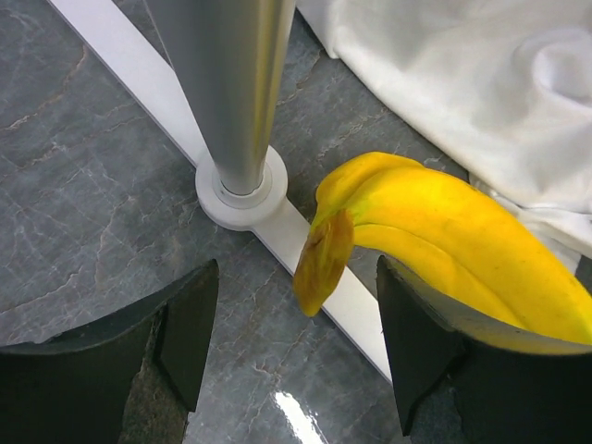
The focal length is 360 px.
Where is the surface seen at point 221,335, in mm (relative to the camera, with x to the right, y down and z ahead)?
(-53, 75, 243)

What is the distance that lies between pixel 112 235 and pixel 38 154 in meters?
0.070

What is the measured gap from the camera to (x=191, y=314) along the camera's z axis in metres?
0.112

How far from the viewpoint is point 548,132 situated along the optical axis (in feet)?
0.773

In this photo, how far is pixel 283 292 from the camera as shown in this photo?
0.819 ft

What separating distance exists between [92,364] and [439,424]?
0.245 feet

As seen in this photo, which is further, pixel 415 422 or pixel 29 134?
pixel 29 134

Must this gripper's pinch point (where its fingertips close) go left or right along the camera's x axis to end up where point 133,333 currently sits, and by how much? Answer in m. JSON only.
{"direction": "left", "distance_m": 0.035}

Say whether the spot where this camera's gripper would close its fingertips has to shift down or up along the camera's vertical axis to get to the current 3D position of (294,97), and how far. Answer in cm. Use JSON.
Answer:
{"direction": "up", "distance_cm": 10.9}

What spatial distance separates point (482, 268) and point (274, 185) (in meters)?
0.131

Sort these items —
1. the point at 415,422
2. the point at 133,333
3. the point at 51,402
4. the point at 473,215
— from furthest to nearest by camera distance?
the point at 473,215 > the point at 415,422 > the point at 133,333 > the point at 51,402

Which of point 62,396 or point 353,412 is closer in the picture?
point 62,396

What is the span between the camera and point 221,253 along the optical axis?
0.806 ft

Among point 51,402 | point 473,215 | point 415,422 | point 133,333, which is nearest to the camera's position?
point 51,402

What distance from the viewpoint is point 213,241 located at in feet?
0.805

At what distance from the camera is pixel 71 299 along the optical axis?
0.231m

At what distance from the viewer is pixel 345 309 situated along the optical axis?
23.5 cm

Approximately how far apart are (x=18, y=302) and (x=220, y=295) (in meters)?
0.126

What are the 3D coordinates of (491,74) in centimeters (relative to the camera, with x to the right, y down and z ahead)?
(12.7, -9.9, 23.9)

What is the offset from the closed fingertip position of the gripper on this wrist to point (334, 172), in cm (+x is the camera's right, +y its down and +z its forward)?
(2.1, -4.8, 6.3)

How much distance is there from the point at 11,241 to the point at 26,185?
37 millimetres

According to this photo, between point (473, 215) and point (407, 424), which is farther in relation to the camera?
point (473, 215)

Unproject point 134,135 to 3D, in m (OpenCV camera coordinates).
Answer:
(-0.112, -0.059, 0.242)

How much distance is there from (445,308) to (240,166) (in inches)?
3.48

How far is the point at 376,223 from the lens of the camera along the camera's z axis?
21.0cm

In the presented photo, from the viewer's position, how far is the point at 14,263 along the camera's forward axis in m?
0.228

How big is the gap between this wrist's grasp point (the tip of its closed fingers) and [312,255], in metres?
0.019
